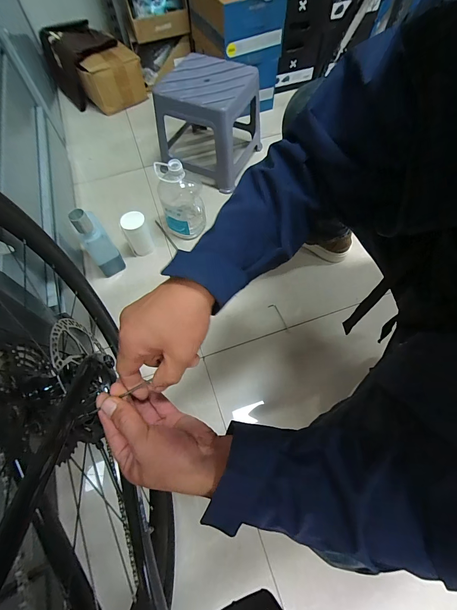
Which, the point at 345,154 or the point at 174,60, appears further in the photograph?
the point at 174,60

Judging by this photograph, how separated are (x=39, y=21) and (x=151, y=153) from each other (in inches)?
26.20

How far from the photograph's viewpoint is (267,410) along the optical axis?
2.249ft

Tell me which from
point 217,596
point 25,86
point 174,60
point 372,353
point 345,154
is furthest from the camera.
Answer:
point 174,60

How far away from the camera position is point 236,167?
101.2 cm

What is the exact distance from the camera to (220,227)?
0.308m

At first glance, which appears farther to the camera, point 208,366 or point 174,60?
point 174,60

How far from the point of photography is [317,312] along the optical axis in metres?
0.820

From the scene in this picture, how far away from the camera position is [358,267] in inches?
33.71

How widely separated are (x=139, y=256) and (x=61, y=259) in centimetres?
31.9

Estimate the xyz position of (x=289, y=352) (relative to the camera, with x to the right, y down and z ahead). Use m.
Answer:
(0.159, 0.124, 0.757)

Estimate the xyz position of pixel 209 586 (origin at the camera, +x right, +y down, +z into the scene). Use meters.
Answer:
(-0.037, 0.548, 0.560)

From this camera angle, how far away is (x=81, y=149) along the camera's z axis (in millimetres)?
1101

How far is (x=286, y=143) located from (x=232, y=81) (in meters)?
0.715

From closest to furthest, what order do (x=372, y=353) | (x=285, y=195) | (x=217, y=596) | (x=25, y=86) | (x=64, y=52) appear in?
(x=285, y=195) → (x=217, y=596) → (x=372, y=353) → (x=25, y=86) → (x=64, y=52)

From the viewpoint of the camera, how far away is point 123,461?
300mm

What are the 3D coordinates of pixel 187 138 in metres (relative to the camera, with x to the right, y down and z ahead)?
(-0.158, -0.644, 1.117)

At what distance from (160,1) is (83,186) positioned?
73.1cm

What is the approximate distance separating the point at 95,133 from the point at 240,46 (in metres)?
0.625

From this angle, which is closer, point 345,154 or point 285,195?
point 345,154

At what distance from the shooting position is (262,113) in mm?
1184

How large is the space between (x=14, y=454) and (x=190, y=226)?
725mm

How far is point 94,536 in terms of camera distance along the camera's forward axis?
57.7 cm
